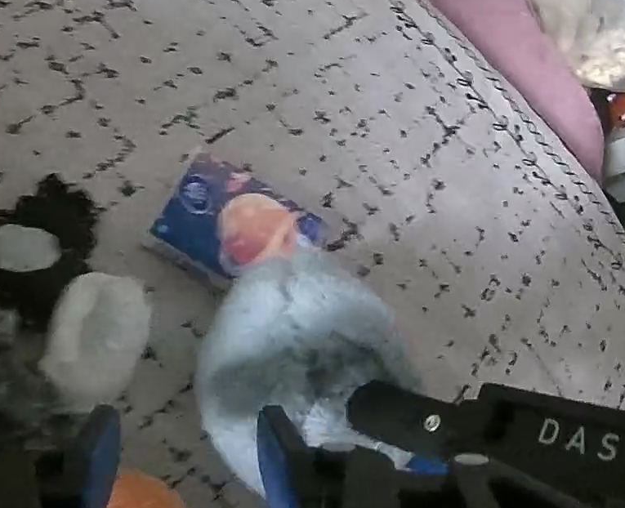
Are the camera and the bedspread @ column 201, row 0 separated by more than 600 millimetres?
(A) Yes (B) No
B
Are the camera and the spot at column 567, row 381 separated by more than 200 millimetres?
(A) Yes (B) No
A
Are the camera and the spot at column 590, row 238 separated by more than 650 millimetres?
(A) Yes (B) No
B
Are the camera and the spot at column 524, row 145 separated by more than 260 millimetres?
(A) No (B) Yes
B
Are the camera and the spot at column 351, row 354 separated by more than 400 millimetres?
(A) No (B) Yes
A
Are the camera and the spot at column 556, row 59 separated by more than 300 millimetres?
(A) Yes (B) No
A
